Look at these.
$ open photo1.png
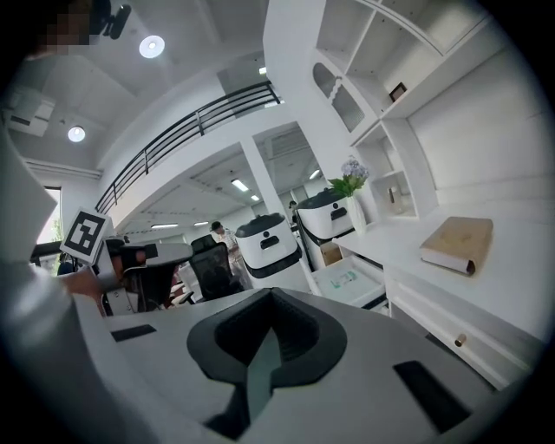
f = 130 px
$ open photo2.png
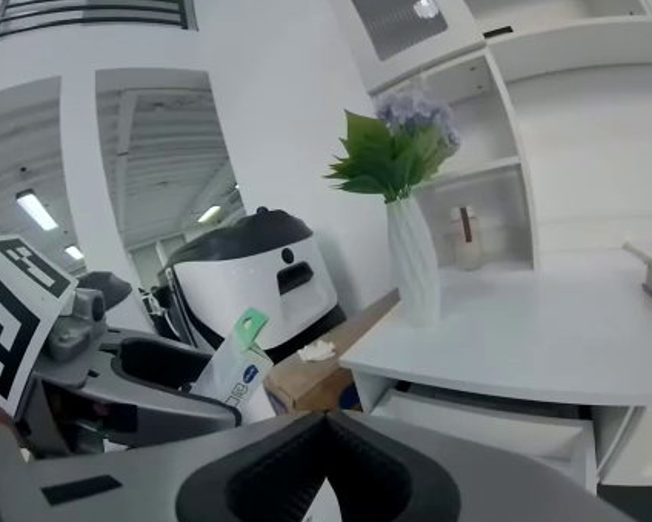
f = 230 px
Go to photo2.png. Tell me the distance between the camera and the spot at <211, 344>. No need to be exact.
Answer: Estimated at 0.7 m.
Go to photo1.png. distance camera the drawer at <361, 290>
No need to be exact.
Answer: Somewhere near 0.5 m.
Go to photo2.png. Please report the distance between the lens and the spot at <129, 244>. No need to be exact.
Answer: Looks like 3.9 m.
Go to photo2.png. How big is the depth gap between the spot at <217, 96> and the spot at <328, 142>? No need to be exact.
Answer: 0.5 m, approximately.
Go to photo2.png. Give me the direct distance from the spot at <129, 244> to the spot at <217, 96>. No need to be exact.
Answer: Just about 4.2 m.
